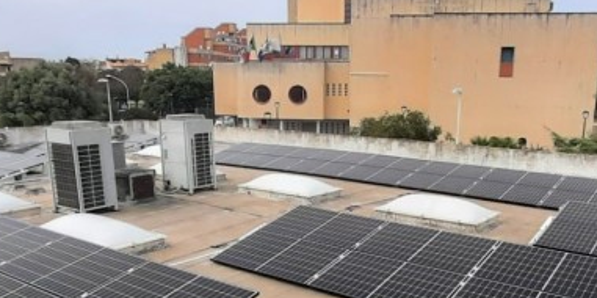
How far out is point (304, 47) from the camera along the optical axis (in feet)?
218

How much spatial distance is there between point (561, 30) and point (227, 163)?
102ft

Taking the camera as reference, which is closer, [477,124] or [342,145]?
[342,145]

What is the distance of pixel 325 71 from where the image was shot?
58369mm

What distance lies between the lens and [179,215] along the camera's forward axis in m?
18.2

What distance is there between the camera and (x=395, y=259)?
12.4 m

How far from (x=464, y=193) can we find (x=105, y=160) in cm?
1499

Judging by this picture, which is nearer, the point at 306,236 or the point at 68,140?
the point at 306,236

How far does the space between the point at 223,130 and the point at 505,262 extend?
27.8m

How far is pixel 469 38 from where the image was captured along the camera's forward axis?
43424mm

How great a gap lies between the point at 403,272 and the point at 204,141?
39.8ft

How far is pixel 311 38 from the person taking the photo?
6605 centimetres

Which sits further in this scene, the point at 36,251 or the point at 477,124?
the point at 477,124

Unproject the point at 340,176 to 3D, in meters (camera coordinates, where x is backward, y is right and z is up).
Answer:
(-24.02, 2.01, -1.36)

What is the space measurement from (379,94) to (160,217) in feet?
119

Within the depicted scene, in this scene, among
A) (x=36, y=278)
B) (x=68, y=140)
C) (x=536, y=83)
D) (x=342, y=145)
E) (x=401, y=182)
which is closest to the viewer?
(x=36, y=278)

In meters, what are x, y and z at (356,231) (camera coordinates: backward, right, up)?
(-13.74, 1.59, -2.33)

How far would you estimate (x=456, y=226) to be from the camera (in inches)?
655

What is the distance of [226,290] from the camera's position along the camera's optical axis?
9.38m

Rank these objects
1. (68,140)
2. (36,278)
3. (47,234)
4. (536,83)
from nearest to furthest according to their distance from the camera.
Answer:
(36,278) → (47,234) → (68,140) → (536,83)

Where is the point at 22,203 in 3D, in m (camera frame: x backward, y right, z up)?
(-18.01, -11.04, -2.16)

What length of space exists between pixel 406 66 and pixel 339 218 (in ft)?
122

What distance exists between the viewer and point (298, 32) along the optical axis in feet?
216
